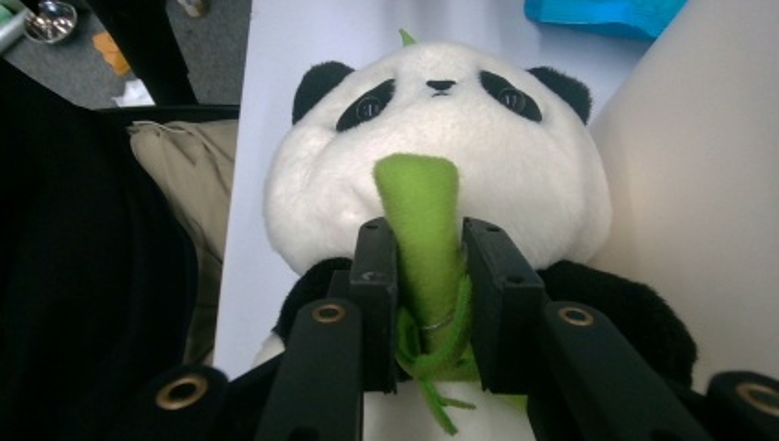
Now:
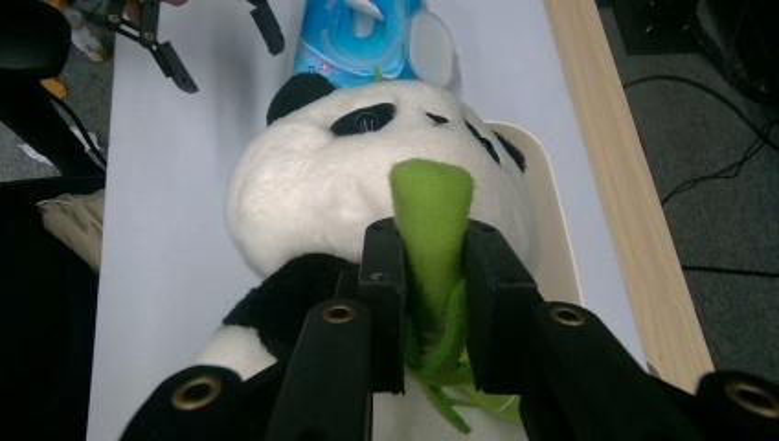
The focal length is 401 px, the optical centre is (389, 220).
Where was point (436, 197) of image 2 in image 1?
moved
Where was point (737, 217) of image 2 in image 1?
out of view
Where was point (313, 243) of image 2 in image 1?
moved
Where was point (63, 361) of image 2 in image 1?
[157, 330]
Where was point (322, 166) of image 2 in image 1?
moved
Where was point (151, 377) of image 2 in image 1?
hidden
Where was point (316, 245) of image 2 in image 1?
moved
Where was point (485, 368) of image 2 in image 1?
on the gripper
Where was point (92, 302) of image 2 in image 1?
[196, 254]
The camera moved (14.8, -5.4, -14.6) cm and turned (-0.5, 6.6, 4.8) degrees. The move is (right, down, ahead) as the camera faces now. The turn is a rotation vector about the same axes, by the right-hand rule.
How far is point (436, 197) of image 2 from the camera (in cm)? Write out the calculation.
In image 1: it moved, so can't triangulate
Depth by eye ≈ 9.1 cm
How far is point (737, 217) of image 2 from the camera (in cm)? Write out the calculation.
In image 1: out of view, so can't triangulate
Depth by eye ≈ 120.6 cm
